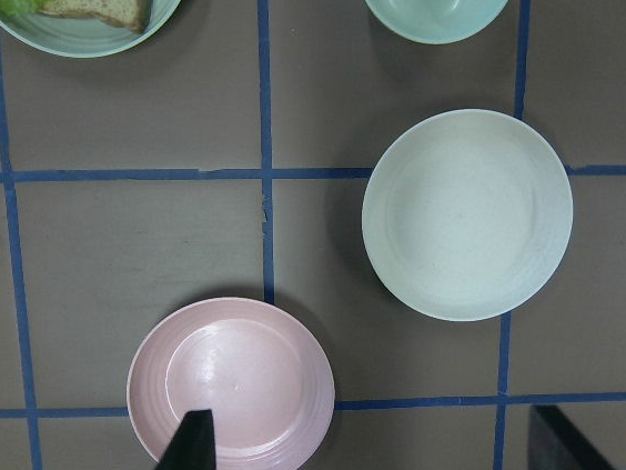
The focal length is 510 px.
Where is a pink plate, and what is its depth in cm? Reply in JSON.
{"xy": [234, 357], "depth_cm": 53.0}
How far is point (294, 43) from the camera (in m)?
0.481
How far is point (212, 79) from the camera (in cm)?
48.3
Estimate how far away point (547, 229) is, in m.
0.504
